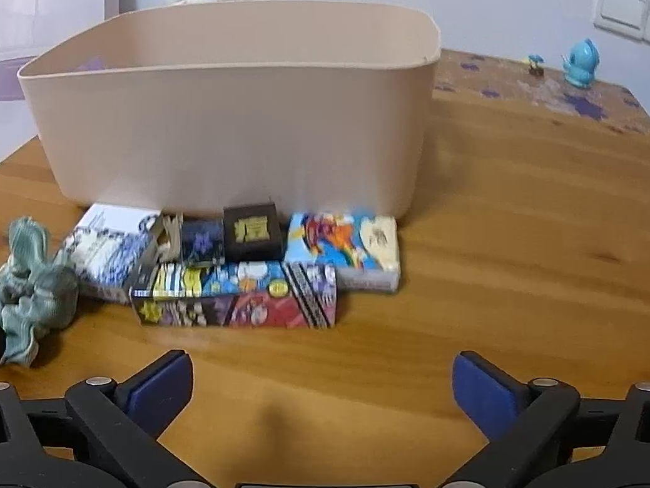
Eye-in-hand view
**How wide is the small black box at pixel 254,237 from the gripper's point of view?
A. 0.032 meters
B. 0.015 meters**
A

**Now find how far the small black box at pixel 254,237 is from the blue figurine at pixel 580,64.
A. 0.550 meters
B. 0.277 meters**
A

